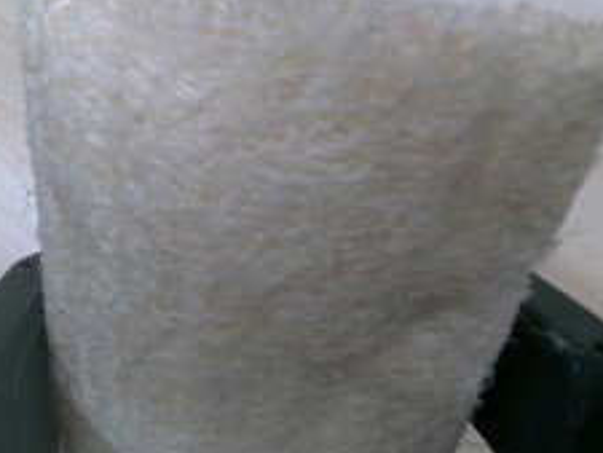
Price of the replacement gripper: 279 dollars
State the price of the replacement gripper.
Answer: 279 dollars
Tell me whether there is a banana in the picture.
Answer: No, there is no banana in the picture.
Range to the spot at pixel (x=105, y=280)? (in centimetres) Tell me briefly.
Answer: The spot at pixel (x=105, y=280) sits about 5.7 centimeters away.
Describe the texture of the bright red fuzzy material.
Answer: It's beige-grey, not red, and looks fuzzy.
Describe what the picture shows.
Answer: A fuzzy, beige-grey piece of fabric-like material fills most of the view, with dark gripper parts on both sides and a pale surface behind it.
